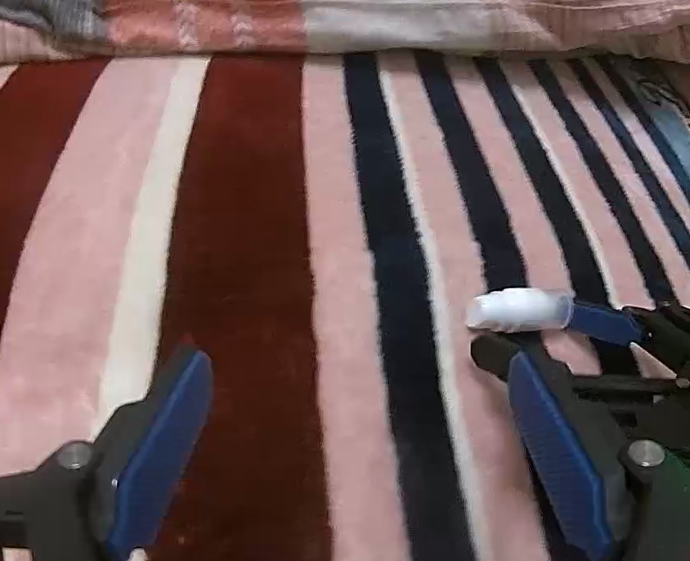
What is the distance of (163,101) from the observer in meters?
0.304

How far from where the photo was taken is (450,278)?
0.914 feet

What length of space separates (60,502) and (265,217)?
21.6cm

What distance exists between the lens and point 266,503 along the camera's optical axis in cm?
18.7

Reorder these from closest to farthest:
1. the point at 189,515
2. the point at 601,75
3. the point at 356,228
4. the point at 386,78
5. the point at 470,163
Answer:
the point at 189,515 < the point at 356,228 < the point at 470,163 < the point at 386,78 < the point at 601,75

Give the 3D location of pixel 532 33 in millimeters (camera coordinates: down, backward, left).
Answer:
(-224, -397, -173)

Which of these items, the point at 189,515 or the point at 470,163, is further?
the point at 470,163

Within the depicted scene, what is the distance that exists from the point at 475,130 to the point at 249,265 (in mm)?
224

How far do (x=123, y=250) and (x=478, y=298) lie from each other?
18.5 cm

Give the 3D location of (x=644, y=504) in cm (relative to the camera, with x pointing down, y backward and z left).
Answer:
(3.9, -6.7, -4.9)

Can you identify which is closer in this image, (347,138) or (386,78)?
(347,138)

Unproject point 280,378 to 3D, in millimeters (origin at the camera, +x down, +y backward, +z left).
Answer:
(44, -220, 29)

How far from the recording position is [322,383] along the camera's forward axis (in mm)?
224

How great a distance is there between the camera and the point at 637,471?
0.074 metres

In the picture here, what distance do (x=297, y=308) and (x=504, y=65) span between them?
0.364 m

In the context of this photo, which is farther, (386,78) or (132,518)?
(386,78)

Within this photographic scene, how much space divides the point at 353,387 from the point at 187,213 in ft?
0.411

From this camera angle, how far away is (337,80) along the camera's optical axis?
367 mm

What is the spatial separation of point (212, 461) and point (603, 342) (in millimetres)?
233

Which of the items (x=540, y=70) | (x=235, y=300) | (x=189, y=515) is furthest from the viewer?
(x=540, y=70)

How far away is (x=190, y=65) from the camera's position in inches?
13.17

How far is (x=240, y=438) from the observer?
0.655ft

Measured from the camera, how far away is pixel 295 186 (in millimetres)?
289
